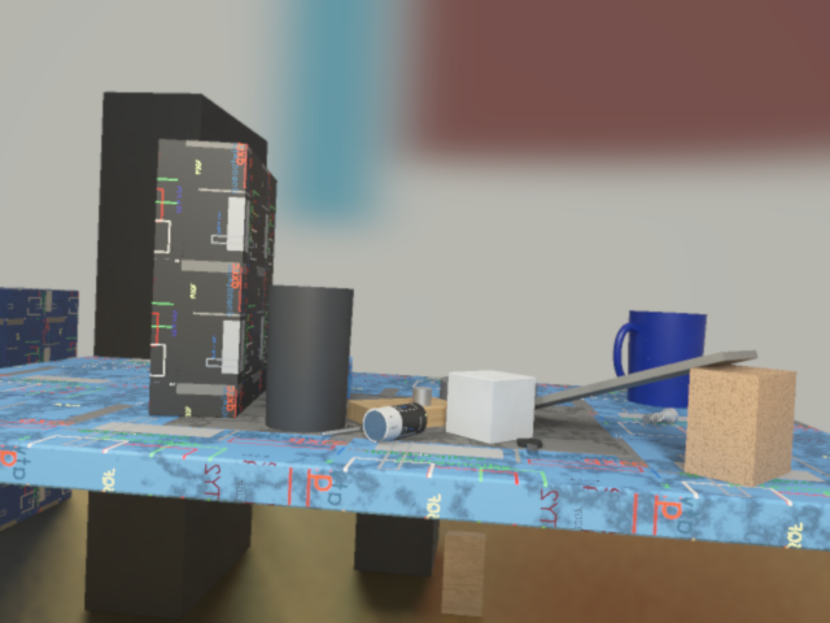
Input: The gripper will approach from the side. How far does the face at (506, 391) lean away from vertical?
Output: 0°
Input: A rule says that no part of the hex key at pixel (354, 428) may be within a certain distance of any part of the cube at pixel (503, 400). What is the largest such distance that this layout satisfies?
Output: 0.07 m
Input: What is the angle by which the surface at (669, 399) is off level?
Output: 88°
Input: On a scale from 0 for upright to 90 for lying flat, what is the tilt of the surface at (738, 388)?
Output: 0°
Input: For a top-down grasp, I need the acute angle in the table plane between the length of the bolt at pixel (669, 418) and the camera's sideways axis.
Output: 39°
